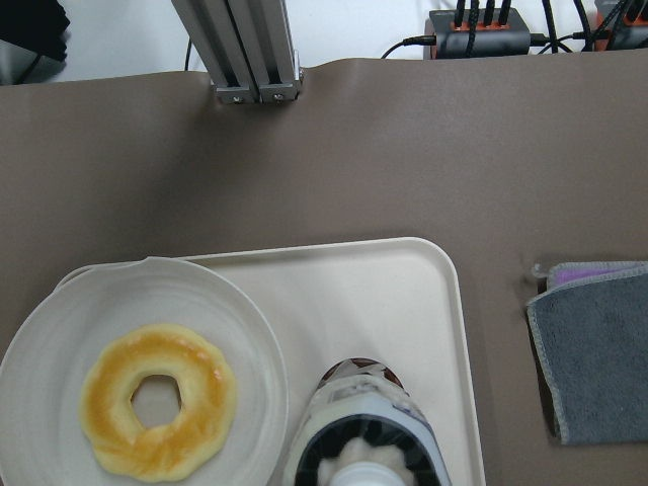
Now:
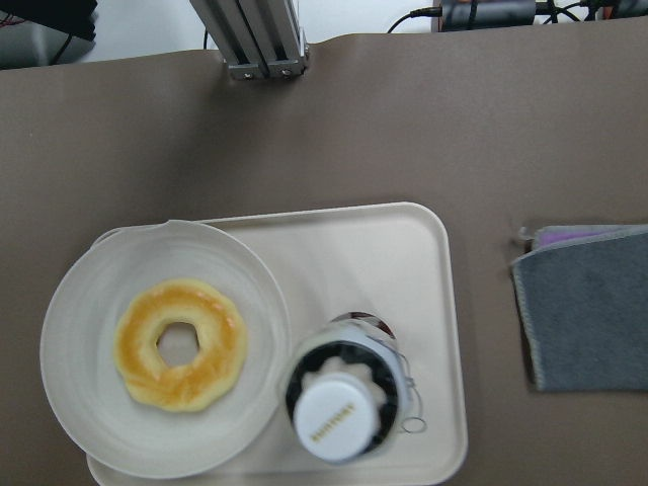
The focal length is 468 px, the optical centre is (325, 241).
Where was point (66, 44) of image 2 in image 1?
[34, 63]
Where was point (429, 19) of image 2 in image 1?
[422, 48]
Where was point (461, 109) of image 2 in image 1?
[465, 139]
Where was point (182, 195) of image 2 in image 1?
[162, 229]
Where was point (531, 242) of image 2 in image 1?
[545, 280]
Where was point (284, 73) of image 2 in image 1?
[276, 98]
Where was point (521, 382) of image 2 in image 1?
[541, 434]
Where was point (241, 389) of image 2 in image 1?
[229, 451]
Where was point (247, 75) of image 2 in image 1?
[236, 99]
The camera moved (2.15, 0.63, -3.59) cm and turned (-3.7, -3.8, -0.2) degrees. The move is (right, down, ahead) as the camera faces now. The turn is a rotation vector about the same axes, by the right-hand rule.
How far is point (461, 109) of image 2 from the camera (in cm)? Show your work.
Same point in image 1: (465, 139)
Lens distortion: small
Corrected for the turn = (465, 139) rotated by (3.7, 3.8, 0.2) degrees = (503, 105)
Disparity in x = 503 - 461 = 42 px
Pixels from centre = 503 - 325 = 178 px
Depth = (focal length * move right - pixels from centre * move ahead) / disparity = (468 * 2.15 - 178 * (-3.59)) / 42 = (1006.2 - (-639.02)) / 42 = 1645.22 / 42 = 39.2 cm
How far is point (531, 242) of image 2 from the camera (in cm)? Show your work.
Same point in image 1: (545, 280)
Lens distortion: small
Corrected for the turn = (545, 280) rotated by (3.7, 3.8, 0.2) degrees = (583, 251)
Disparity in x = 583 - 531 = 52 px
Pixels from centre = 583 - 325 = 258 px
Depth = (focal length * move right - pixels from centre * move ahead) / disparity = (468 * 2.15 - 258 * (-3.59)) / 52 = (1006.2 - (-926.22)) / 52 = 1932.42 / 52 = 37.2 cm
